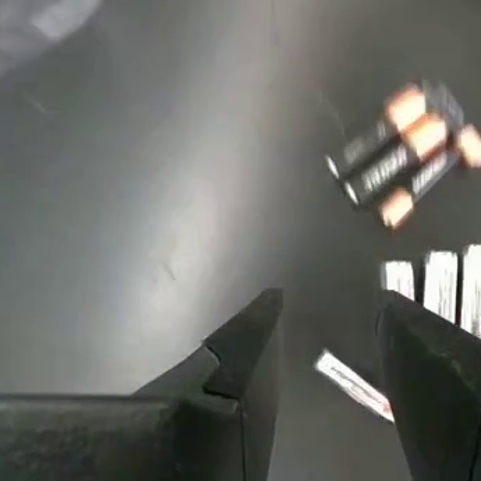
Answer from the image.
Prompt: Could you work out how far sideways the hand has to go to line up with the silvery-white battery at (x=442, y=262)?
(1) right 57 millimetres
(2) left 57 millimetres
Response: 1

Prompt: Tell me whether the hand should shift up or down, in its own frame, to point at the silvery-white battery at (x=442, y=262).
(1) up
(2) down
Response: 2

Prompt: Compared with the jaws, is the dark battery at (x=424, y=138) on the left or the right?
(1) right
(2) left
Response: 1

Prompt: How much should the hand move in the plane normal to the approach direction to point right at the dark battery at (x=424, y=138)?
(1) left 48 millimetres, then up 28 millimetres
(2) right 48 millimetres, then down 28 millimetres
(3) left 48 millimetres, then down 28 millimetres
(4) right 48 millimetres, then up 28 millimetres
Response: 4

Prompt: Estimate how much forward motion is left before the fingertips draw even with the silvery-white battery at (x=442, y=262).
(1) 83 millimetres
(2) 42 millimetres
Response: 1

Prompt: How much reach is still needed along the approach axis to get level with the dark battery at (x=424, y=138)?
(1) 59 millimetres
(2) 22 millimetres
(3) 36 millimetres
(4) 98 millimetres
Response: 4

